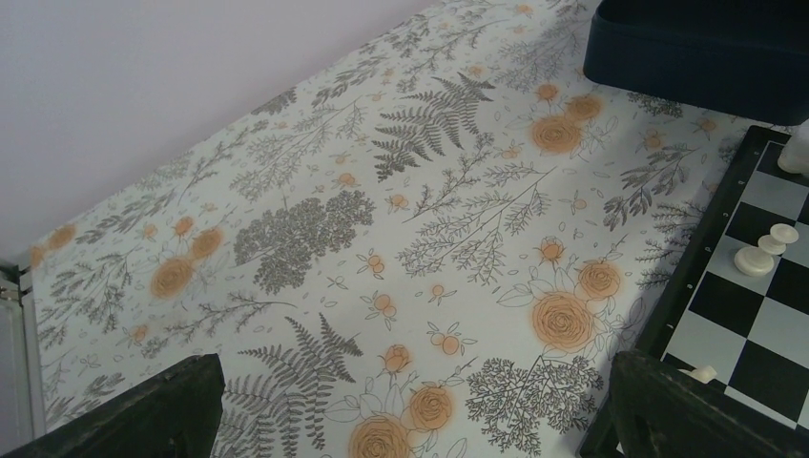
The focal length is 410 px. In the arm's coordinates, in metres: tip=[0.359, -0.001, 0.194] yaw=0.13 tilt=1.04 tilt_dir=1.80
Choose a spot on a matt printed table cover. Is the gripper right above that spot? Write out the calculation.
Matt printed table cover: pixel (411, 240)
Where the gripper would land: (473, 456)
Gap right in the image ≈ -0.035 m
Gap up in the image ≈ 0.156 m
Image right, in the arm's axes = (cos(yaw), sin(yaw)) = (cos(0.13), sin(0.13)) = (0.992, 0.130)
Image up, in the arm's axes = (-sin(yaw), cos(yaw)) = (-0.130, 0.992)
Move = gap right × image right + gap up × image up = -0.035 × (0.992, 0.130) + 0.156 × (-0.130, 0.992) = (-0.055, 0.150) m
Goal = tip + move = (0.359, -0.001) + (-0.055, 0.150) = (0.304, 0.149) m
Length of the move = √((-0.055)² + 0.150²) = 0.160 m
Lined up (within 0.02 m)? 0.160 ≥ 0.02, so no
